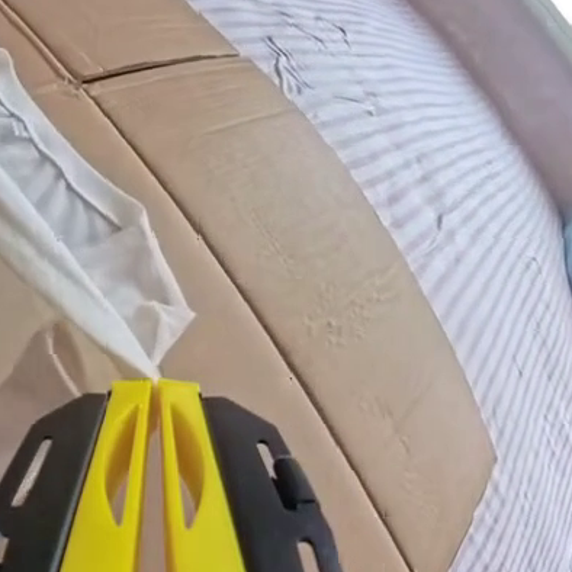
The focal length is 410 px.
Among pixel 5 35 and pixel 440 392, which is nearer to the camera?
pixel 5 35

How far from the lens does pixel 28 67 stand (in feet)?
1.760

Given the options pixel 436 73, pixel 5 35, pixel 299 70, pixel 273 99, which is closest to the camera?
pixel 5 35

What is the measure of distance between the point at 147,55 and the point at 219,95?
6.02 inches

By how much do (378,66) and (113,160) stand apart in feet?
3.742

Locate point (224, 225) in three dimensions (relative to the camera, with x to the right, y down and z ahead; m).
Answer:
(-0.090, -0.093, 0.626)

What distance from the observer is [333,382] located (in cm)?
64.1

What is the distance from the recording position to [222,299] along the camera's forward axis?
57.2cm

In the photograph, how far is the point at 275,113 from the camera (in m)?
0.824

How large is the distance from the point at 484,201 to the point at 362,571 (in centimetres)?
125.5

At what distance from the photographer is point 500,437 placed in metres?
0.966

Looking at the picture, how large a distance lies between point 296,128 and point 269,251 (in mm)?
330

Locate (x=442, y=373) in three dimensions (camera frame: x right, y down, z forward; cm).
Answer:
(33.2, 16.4, 84.0)

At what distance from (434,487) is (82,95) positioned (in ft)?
3.016

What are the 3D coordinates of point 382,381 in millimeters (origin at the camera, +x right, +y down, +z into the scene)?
(173, 157, 713)

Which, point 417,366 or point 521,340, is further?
point 521,340

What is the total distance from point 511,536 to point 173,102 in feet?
4.068

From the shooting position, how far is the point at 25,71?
0.529 metres

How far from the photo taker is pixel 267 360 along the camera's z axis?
1.899 feet

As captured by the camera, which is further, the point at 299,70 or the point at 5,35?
the point at 299,70

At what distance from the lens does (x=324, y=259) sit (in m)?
0.731

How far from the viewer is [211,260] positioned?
0.586 m

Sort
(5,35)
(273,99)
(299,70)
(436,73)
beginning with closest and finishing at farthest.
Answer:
(5,35) → (273,99) → (299,70) → (436,73)
